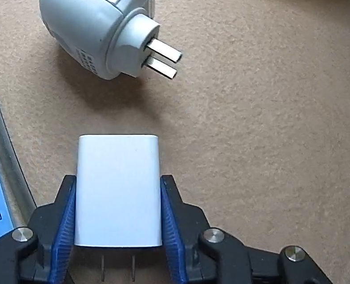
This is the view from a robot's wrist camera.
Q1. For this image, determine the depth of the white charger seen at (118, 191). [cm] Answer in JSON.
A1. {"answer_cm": 10.8}

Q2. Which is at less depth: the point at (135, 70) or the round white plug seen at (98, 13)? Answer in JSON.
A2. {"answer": "round white plug seen at (98, 13)"}

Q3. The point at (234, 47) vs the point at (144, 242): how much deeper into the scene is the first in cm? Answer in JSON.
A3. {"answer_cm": 6.3}

